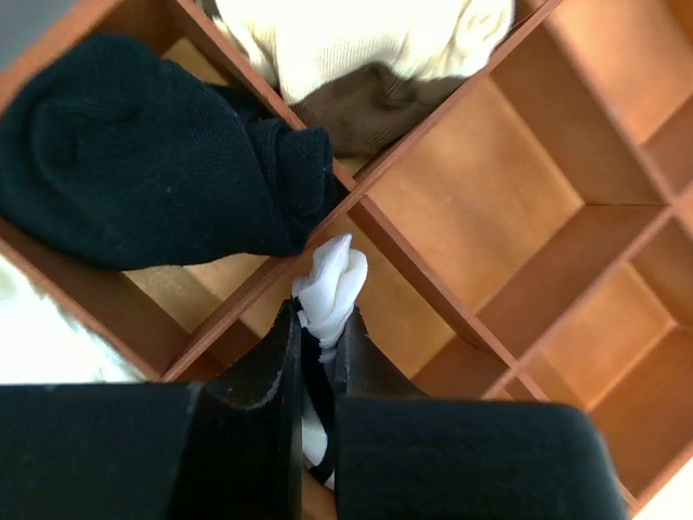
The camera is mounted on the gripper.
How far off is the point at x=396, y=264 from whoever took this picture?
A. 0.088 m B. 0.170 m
B
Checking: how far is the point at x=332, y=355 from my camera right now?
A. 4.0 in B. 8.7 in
A
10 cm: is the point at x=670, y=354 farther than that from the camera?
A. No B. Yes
B
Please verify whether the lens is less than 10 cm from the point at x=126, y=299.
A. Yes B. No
B
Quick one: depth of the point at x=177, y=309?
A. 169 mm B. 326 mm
A
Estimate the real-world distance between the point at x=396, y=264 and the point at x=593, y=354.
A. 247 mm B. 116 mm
B
